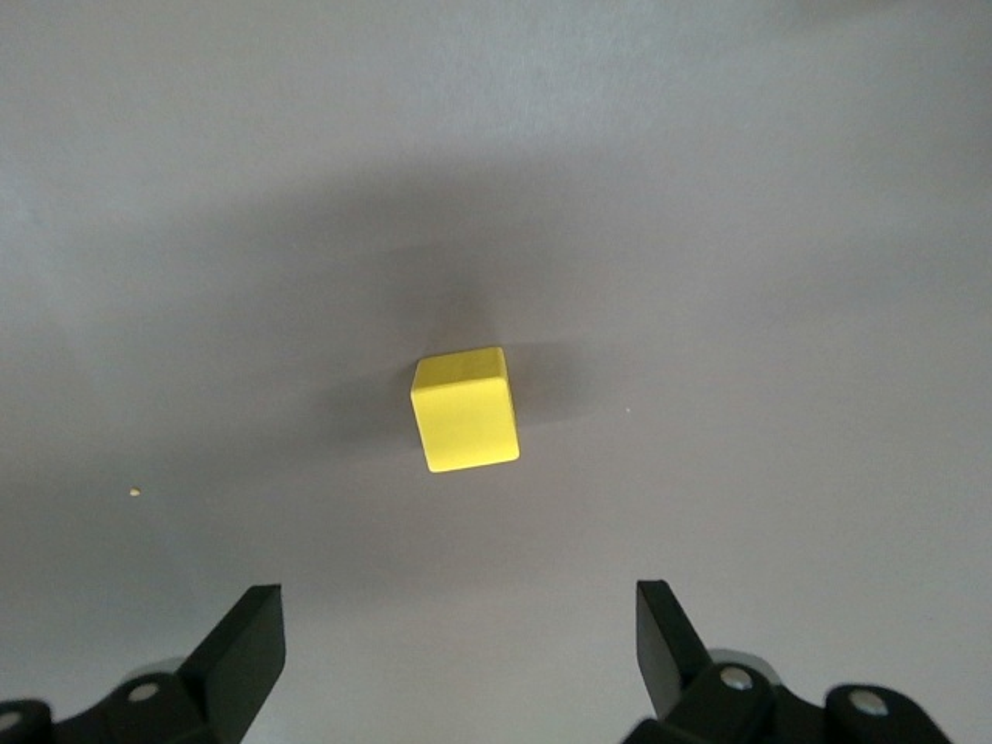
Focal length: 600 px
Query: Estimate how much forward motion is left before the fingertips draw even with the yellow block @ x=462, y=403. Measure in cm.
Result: 15.2cm or so.
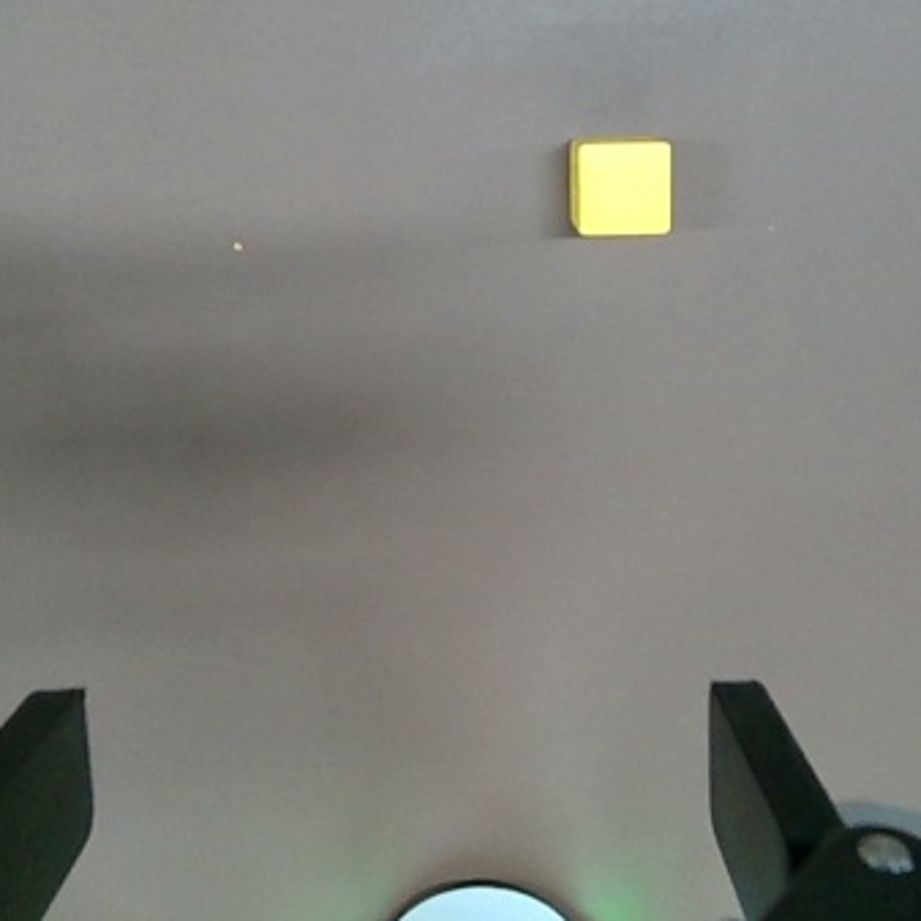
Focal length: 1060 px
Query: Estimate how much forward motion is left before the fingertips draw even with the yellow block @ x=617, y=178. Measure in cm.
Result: 41.3cm or so.
